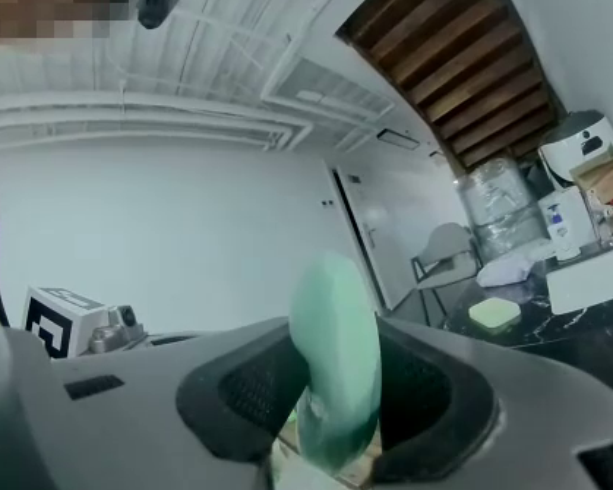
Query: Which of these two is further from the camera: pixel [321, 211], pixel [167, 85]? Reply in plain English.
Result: Depth comparison of pixel [321, 211] and pixel [167, 85]: the farther is pixel [321, 211].
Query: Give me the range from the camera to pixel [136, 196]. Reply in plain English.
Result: As far as I can tell, pixel [136, 196] is 1.56 m from the camera.
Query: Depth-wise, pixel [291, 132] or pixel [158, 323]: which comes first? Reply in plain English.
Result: In the depth comparison of pixel [291, 132] and pixel [158, 323], the closer one is pixel [158, 323].
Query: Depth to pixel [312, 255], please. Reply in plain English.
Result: In this image, the depth of pixel [312, 255] is roughly 2.29 m.
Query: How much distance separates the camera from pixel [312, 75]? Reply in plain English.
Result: Along the camera's viewing axis, pixel [312, 75] is 1.82 m out.
